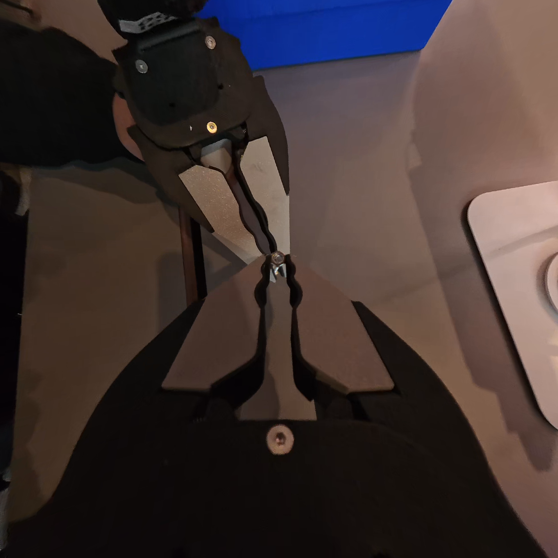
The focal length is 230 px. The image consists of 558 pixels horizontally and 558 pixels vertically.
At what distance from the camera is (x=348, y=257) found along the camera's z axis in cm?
23.2

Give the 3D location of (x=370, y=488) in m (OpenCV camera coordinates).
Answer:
(0.017, 0.039, 0.043)

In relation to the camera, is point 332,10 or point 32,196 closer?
point 332,10

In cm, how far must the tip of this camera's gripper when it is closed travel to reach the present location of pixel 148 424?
11.3

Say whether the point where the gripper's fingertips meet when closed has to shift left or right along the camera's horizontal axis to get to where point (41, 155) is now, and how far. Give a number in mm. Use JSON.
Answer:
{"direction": "left", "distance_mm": 245}

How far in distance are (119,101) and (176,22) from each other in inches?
2.90

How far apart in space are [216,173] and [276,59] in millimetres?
226

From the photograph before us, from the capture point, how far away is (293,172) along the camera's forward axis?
0.831ft

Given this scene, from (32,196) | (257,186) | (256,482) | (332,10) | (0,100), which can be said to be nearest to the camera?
(256,482)

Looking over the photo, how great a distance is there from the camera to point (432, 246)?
233mm

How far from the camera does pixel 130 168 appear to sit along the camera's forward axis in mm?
258

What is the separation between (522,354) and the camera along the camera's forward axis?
20.6 cm

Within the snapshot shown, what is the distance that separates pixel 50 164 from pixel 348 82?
34.7cm

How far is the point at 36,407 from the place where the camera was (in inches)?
8.16

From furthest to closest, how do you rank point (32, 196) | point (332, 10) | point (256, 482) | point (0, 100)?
point (32, 196) > point (332, 10) > point (0, 100) > point (256, 482)

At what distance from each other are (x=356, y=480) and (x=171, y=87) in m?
0.185

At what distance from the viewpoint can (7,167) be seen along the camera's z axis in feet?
3.695

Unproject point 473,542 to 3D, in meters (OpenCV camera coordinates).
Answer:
(0.031, 0.042, 0.038)

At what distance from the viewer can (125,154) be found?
24.9 cm

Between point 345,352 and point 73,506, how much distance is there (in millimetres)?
69

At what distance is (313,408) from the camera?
0.668ft

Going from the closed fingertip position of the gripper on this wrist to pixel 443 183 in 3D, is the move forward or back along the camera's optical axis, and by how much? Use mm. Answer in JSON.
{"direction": "forward", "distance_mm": 94}

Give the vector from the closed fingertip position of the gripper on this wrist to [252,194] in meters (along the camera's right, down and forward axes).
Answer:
(-0.018, -0.044, 0.009)

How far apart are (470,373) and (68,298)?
38.0 centimetres

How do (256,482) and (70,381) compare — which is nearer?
(256,482)

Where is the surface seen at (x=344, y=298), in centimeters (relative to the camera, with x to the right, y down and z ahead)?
(2.7, 0.8, 9.7)

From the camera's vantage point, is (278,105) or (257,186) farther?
(278,105)
